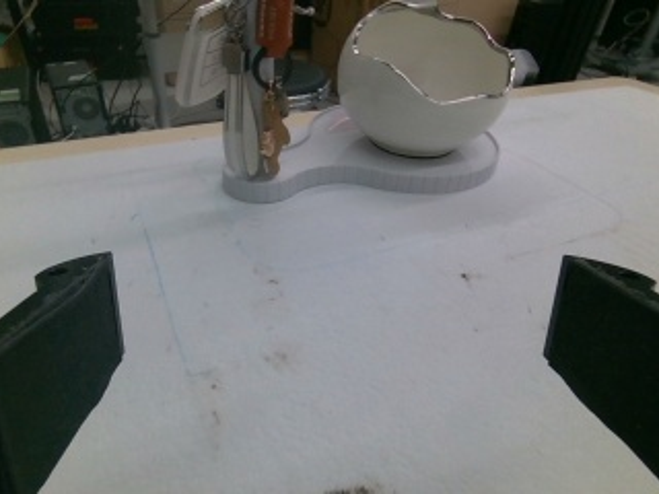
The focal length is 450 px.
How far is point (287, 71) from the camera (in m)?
0.29
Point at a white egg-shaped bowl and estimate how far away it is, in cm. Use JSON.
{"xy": [425, 71], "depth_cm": 39.7}
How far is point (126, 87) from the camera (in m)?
2.43
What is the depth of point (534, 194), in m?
0.35
